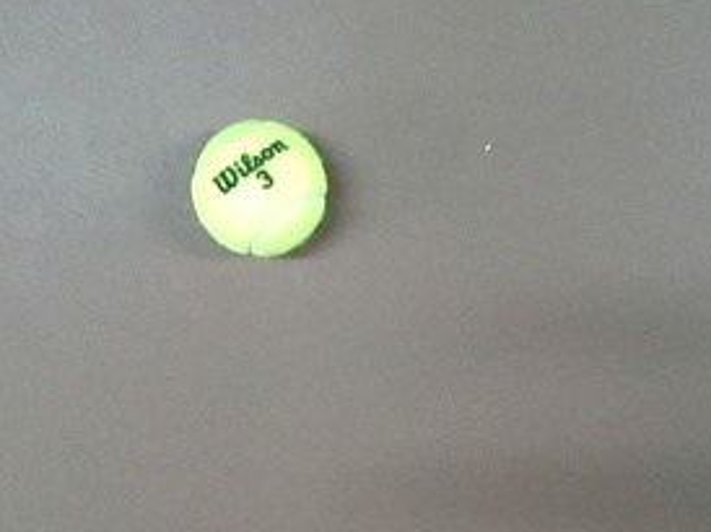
Exceeds 1 inch in width: the ball at (260, 175)? Format: JSON
Answer: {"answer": true}
Let me know the depth of the ball at (260, 175). Report lengths in inches. Format: JSON
Answer: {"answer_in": 19.3}
